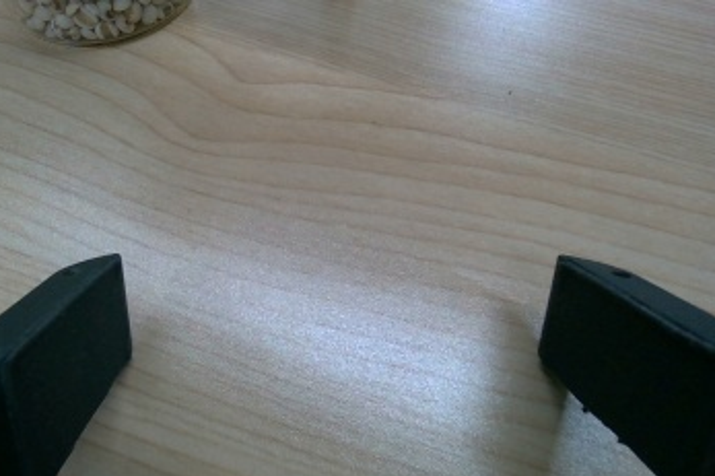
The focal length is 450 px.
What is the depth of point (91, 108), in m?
0.13
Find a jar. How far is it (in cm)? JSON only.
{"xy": [81, 23], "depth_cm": 13.6}
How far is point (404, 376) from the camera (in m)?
0.10
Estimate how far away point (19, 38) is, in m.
0.15
